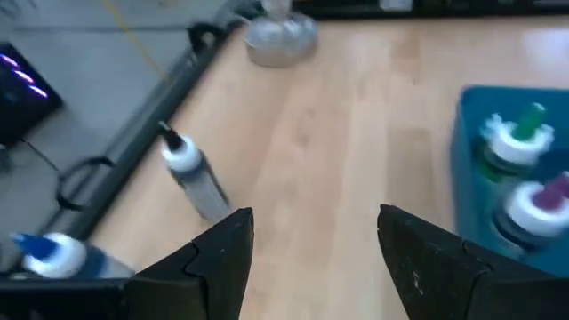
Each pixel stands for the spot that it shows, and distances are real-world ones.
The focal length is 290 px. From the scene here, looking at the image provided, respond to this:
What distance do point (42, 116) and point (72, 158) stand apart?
0.500 meters

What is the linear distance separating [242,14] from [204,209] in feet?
1.558

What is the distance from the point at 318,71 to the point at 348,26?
159mm

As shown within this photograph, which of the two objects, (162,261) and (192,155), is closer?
(162,261)

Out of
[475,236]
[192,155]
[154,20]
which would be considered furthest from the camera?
[154,20]

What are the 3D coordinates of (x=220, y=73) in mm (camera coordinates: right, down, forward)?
(-116, -155, 497)

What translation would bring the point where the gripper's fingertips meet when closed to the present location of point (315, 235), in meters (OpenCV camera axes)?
(0.017, 0.051, 0.171)

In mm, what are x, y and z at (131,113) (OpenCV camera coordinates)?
(-1056, -336, 1938)

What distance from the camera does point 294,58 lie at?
0.477 m

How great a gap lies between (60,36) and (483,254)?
13.187ft

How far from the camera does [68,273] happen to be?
196 millimetres

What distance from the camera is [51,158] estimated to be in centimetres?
172.5

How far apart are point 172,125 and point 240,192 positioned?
0.572ft

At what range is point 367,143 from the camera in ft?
1.145

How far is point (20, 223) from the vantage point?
4.350ft

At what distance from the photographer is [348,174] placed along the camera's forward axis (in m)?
0.322

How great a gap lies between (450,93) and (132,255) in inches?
17.08

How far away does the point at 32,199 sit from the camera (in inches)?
55.96

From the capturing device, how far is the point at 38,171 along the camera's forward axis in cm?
155.0

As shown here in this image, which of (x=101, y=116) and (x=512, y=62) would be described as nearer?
(x=512, y=62)

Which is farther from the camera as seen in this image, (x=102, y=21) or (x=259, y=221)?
(x=102, y=21)

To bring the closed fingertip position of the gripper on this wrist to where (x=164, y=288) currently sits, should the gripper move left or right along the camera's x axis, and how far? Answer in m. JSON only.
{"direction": "left", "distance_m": 0.030}

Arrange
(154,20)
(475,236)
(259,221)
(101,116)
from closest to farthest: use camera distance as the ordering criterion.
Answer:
(475,236) < (259,221) < (101,116) < (154,20)

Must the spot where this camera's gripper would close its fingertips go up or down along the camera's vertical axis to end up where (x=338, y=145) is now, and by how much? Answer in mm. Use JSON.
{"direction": "up", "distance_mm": 41}

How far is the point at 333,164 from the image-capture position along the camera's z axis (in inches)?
13.18

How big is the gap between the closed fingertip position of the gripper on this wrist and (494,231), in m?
0.160

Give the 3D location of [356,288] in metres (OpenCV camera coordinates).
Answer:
(0.059, 0.107, 0.243)
